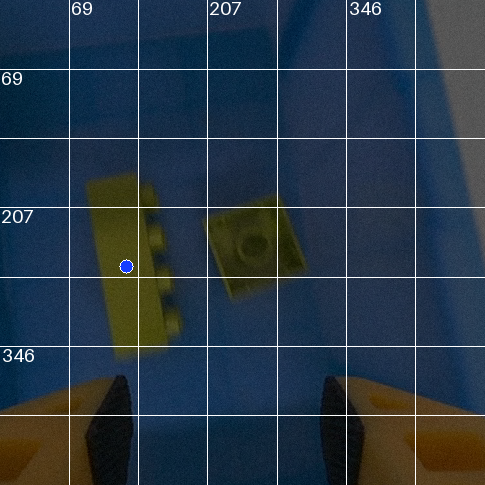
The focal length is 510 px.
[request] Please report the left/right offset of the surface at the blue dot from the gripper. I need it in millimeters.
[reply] left: 34
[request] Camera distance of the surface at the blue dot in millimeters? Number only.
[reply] 181
